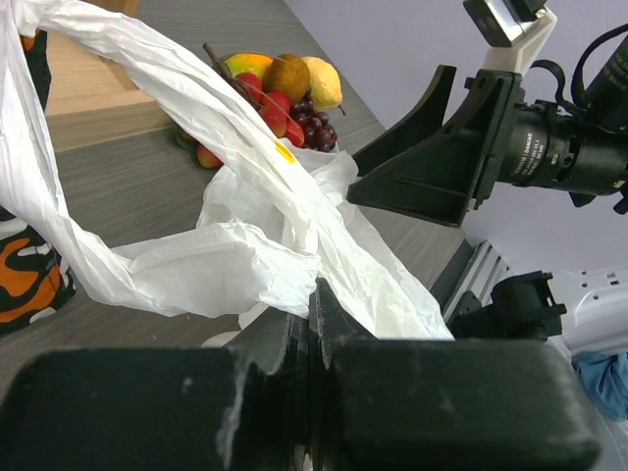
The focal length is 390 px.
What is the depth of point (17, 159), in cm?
10.2
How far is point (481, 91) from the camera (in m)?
0.229
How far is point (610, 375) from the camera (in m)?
0.683
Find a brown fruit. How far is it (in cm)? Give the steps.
Pixel: (287, 78)
Edge pixels: (268, 67), (308, 87)
Size in pixels = √((308 − 268)² + (87 − 67)²) = 45 px
Physical size ≈ 5.4 cm
Depth = focal length × physical size / size in pixels = 390 × 5.4 / 45 = 46.8 cm
